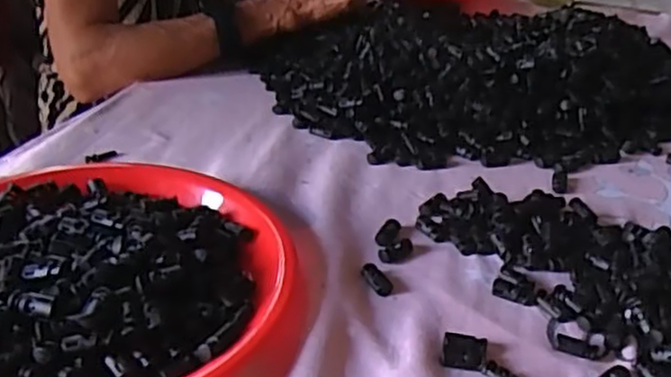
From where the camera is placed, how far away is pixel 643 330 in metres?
0.451

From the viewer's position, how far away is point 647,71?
0.758 metres

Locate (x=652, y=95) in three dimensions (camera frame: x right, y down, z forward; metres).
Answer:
(0.335, -0.098, 0.722)

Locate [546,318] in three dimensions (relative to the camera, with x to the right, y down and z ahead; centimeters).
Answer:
(14.3, 8.9, 46.4)

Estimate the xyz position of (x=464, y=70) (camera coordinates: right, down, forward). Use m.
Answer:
(0.128, -0.116, 0.685)

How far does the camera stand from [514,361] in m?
0.428

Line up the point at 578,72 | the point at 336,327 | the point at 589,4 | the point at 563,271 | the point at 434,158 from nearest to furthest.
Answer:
the point at 336,327 < the point at 563,271 < the point at 434,158 < the point at 578,72 < the point at 589,4

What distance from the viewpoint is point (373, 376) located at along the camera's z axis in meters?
0.412

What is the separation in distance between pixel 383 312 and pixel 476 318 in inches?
2.46

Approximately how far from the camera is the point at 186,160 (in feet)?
1.998

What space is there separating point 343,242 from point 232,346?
0.459ft

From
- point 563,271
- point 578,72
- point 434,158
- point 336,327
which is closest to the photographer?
point 336,327

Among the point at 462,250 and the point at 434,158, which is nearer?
the point at 462,250

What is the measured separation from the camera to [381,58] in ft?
2.330

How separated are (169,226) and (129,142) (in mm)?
176

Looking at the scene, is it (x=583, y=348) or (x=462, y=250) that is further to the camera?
(x=462, y=250)

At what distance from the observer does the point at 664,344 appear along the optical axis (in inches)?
16.94

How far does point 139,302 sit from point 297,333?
0.095 metres

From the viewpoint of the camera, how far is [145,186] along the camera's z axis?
54.1 cm

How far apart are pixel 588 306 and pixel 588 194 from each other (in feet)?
0.532

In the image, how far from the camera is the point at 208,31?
2.449 ft

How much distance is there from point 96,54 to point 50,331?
1.315ft
